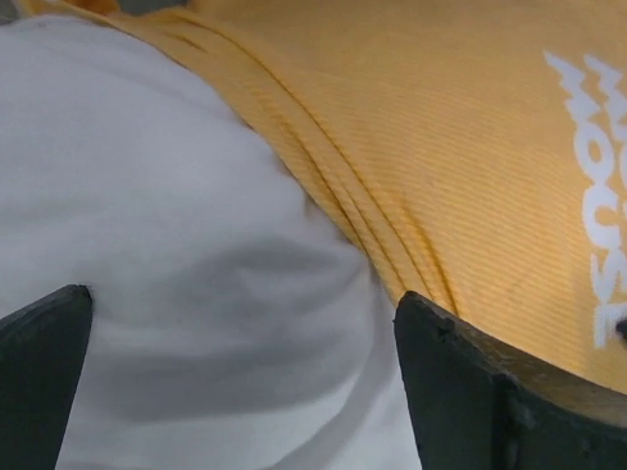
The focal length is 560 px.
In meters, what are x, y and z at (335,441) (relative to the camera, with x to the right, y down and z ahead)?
(0.006, 0.060, 0.161)

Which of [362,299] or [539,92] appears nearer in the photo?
[362,299]

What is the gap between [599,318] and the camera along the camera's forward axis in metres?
0.215

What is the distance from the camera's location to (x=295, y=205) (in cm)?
16.5

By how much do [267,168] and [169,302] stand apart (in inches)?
1.93

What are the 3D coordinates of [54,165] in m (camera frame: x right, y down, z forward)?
(-0.069, -0.019, 0.142)

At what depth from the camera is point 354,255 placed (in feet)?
0.559

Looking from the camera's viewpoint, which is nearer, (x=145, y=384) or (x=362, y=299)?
(x=145, y=384)

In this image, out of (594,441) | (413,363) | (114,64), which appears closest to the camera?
(594,441)

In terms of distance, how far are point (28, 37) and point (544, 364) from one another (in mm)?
152

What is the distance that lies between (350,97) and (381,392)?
9.5 centimetres

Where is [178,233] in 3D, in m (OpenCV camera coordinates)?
(-0.037, 0.000, 0.150)

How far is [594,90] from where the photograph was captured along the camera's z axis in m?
0.242

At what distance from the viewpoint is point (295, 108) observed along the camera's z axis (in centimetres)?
17.6

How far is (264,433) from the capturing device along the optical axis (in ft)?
0.510

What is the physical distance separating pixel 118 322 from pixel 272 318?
43 mm

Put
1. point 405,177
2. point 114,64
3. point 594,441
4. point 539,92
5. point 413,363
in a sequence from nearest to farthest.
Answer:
point 594,441, point 413,363, point 114,64, point 405,177, point 539,92

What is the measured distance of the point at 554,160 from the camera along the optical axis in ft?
0.703

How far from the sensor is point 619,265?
0.225 meters

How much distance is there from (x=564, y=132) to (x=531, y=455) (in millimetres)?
175

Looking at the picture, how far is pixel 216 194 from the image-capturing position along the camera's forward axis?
0.510 ft

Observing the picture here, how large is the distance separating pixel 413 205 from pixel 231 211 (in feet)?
0.199

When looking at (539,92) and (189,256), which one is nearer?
(189,256)
